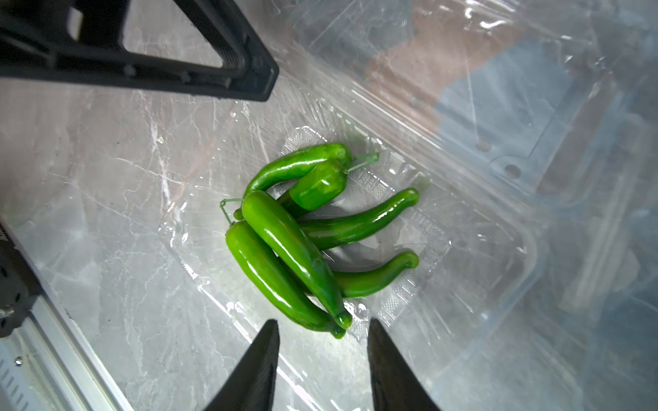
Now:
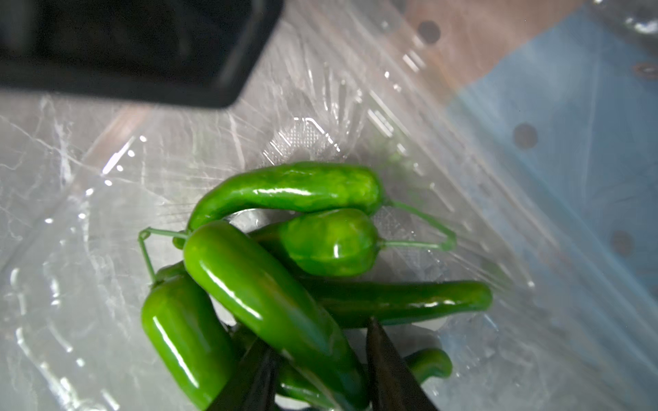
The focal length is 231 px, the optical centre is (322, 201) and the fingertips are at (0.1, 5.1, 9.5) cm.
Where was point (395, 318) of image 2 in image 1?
[367, 229]
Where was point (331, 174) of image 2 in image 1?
[318, 147]
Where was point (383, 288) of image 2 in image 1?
[360, 214]
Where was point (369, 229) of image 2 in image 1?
[339, 165]
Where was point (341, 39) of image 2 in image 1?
[318, 82]
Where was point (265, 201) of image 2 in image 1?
[285, 174]
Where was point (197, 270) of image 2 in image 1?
[248, 215]
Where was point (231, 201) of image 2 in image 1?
[266, 178]
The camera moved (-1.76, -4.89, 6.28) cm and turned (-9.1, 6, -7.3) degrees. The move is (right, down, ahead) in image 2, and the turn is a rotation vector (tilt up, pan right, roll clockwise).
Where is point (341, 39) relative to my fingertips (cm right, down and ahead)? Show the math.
Same point in image 1: (318, 82)
Lens distortion: small
Corrected for the turn = (318, 82) rotated by (9.1, -6, 7.3) degrees = (311, 29)
Parallax in x = 311 - 341 = -30 px
Pixels from centre = 311 - 322 = -11 px
Depth = (focal length * move right - pixels from centre * move ahead) / parallax = (231 * (-1.76) - (-11) * 6.28) / (-30) = (-406.56 - (-69.08)) / (-30) = -337.48 / (-30) = 11.2 cm
Right of the camera ~ 1.0 cm
Down from the camera ~ -7.3 cm
From the fingertips = (right, down, depth) - fingertips = (1.0, -7.3, 11.2) - (0.1, 5.1, 9.5) = (0.9, -12.4, 1.7) cm
If I closed now, would that point be between the fingertips? no
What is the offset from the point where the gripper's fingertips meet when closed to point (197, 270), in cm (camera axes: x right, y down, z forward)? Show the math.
Same point in image 1: (248, 215)
Lens distortion: small
Corrected for the turn = (248, 215) rotated by (9.1, -6, 7.3) degrees = (221, 167)
Parallax in y = 167 - 270 = -103 px
Pixels from centre = 167 - 201 = -34 px
Depth = (focal length * move down - pixels from centre * move ahead) / parallax = (231 * (-4.89) - (-34) * 6.28) / (-103) = (-1129.59 - (-213.52)) / (-103) = -916.07 / (-103) = 8.9 cm
Right of the camera ~ -4.8 cm
Down from the camera ~ 2.5 cm
From the fingertips = (right, down, depth) - fingertips = (-4.8, 2.5, 8.9) - (0.1, 5.1, 9.5) = (-4.9, -2.6, -0.6) cm
If I closed now, would that point be between the fingertips? no
